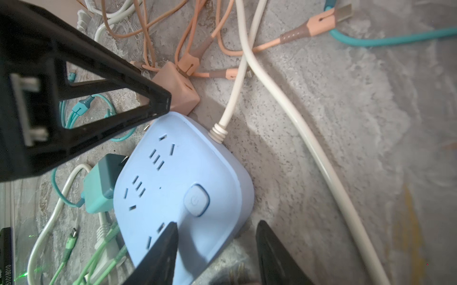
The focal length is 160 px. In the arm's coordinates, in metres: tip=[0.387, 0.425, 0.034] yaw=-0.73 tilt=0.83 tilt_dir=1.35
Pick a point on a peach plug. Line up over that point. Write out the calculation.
Peach plug: pixel (178, 96)
Going straight down, the gripper lands at: (215, 230)
Error right in the image ~ -0.035 m
Error up in the image ~ 0.090 m
Image right, in the arm's axes = (cos(yaw), sin(yaw)) = (cos(-0.73), sin(-0.73)) = (0.745, -0.667)
Image up, in the arm's axes = (-sin(yaw), cos(yaw)) = (0.667, 0.745)
Move = error right * image right + error up * image up = -0.035 * (0.745, -0.667) + 0.090 * (0.667, 0.745) = (0.034, 0.090) m
Goal = tip + move = (0.387, 0.425) + (0.034, 0.090) = (0.421, 0.515) m
Length of the move = sqrt(0.034**2 + 0.090**2) = 0.096 m
Lined up already (within 0.02 m)? 0.096 >= 0.02, so no
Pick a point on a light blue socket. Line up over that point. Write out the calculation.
Light blue socket: pixel (182, 187)
Going straight down, the gripper lands at: (215, 230)
Error right in the image ~ -0.020 m
Error up in the image ~ 0.022 m
Image right, in the arm's axes = (cos(yaw), sin(yaw)) = (cos(-0.73), sin(-0.73)) = (0.745, -0.667)
Image up, in the arm's axes = (-sin(yaw), cos(yaw)) = (0.667, 0.745)
Move = error right * image right + error up * image up = -0.020 * (0.745, -0.667) + 0.022 * (0.667, 0.745) = (0.000, 0.030) m
Goal = tip + move = (0.387, 0.425) + (0.000, 0.030) = (0.387, 0.455) m
Length of the move = sqrt(0.000**2 + 0.030**2) = 0.030 m
Lined up already (within 0.02 m)? 0.030 >= 0.02, so no
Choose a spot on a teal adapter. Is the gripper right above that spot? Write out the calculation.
Teal adapter: pixel (101, 187)
Going straight down, the gripper lands at: (215, 230)
Error right in the image ~ -0.119 m
Error up in the image ~ 0.021 m
Image right, in the arm's axes = (cos(yaw), sin(yaw)) = (cos(-0.73), sin(-0.73)) = (0.745, -0.667)
Image up, in the arm's axes = (-sin(yaw), cos(yaw)) = (0.667, 0.745)
Move = error right * image right + error up * image up = -0.119 * (0.745, -0.667) + 0.021 * (0.667, 0.745) = (-0.075, 0.095) m
Goal = tip + move = (0.387, 0.425) + (-0.075, 0.095) = (0.312, 0.520) m
Length of the move = sqrt((-0.075)**2 + 0.095**2) = 0.121 m
Lined up (within 0.02 m)? 0.121 >= 0.02, so no
